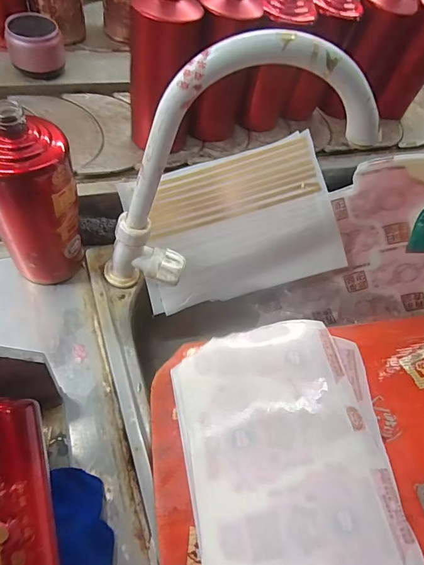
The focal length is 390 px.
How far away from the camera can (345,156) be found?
62.8cm

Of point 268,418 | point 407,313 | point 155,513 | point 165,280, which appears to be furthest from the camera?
point 407,313

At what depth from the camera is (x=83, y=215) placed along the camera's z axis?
0.492m

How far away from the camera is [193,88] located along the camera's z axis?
278 millimetres

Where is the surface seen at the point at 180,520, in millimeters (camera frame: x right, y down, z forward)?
(-26, 200, 326)

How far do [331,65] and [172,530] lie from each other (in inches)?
14.83

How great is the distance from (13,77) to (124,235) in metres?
0.367

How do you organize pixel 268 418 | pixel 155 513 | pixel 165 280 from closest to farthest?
pixel 155 513 → pixel 268 418 → pixel 165 280

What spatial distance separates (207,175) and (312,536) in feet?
1.318

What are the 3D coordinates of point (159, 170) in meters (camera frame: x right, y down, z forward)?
(-0.046, -0.098, 0.337)

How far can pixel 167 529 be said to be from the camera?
0.321m

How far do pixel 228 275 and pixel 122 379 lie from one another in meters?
0.194

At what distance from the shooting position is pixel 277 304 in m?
0.559

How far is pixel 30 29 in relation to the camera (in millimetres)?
531

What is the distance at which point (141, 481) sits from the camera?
34.8 centimetres

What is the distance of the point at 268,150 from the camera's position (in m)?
0.495

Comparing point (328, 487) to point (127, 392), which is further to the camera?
point (127, 392)

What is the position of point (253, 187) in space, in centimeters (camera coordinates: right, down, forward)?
(5.4, -12.3, 50.2)

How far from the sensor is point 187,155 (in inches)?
22.24

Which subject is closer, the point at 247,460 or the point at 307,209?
the point at 247,460

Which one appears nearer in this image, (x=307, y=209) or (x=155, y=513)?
(x=155, y=513)

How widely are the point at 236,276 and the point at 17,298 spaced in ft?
0.868

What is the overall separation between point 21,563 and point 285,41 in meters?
0.358
